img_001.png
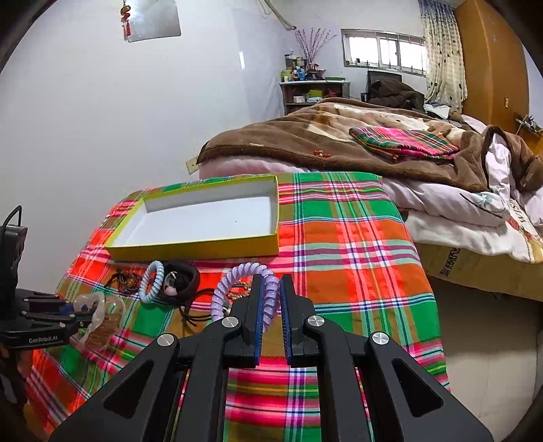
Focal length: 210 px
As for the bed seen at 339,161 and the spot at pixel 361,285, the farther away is the bed seen at 339,161.
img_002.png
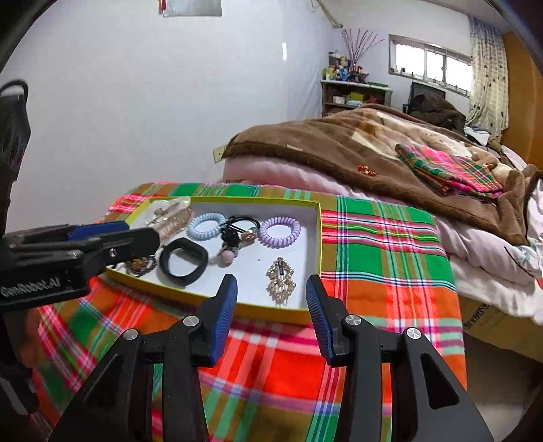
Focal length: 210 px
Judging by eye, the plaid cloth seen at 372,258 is 0.221 m from the camera.
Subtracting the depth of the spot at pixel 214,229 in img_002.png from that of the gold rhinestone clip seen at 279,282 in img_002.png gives -0.060 m.
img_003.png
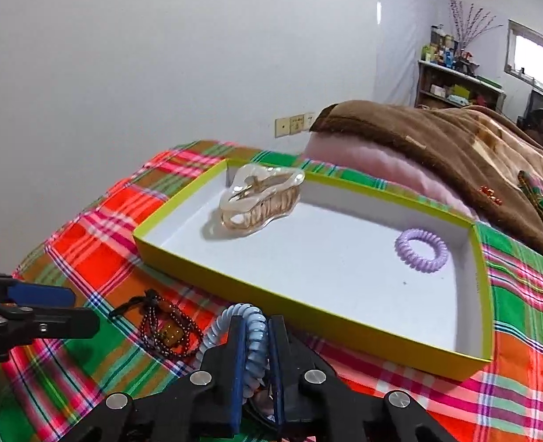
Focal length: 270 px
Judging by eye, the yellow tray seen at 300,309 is 0.151 m from the camera.
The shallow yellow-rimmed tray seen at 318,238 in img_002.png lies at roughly 0.223 m from the camera.
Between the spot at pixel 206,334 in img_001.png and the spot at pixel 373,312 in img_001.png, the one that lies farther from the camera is the spot at pixel 373,312 in img_001.png.
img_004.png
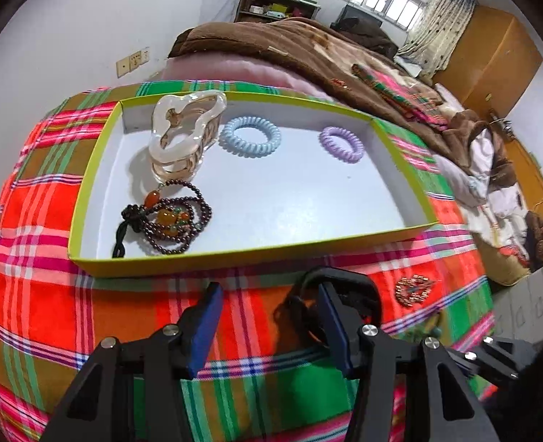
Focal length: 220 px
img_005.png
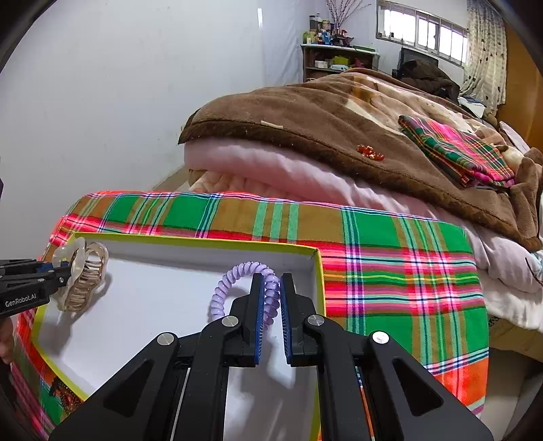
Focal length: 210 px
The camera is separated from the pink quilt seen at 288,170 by 0.307 m.
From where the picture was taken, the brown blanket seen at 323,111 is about 0.365 m away.
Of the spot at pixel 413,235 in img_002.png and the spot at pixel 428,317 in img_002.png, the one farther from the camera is the spot at pixel 413,235 in img_002.png.
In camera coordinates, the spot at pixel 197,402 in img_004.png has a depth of 0.085 m.
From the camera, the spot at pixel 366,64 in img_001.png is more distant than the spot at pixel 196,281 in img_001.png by 1.480 m.
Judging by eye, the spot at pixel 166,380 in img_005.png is 0.044 m from the camera.
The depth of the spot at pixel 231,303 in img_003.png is 0.187 m.
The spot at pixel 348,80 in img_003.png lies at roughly 1.340 m from the camera.
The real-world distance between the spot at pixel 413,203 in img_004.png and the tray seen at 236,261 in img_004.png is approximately 0.184 m.
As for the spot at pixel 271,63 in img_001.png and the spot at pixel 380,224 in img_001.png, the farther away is the spot at pixel 271,63 in img_001.png.
